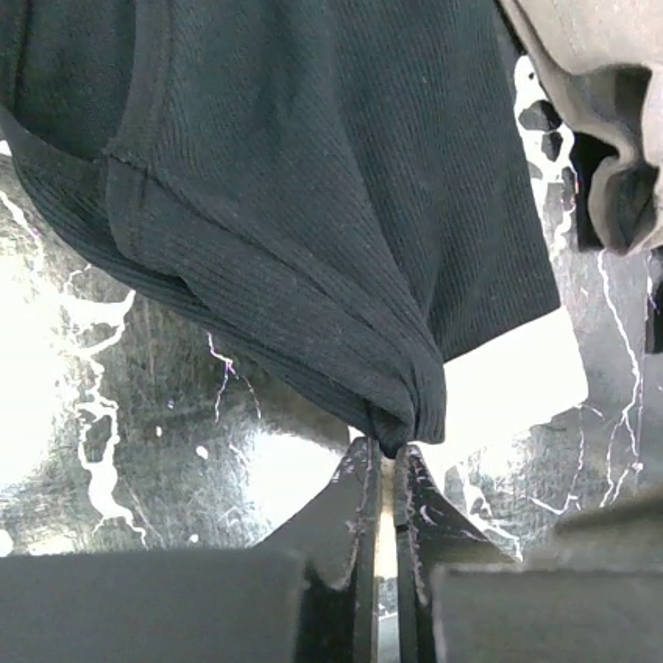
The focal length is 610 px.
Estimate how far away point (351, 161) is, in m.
0.173
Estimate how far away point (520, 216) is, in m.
0.202
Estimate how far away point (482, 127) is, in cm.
19.5
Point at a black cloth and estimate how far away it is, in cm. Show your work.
Position in the image: (298, 172)
Edge pixels: (52, 226), (538, 226)
Span in the image = 538 − 52 = 486 px
Real span ≈ 14.6 cm
Depth = focal length × real span / span in the image = 610 × 14.6 / 486 = 18.3 cm
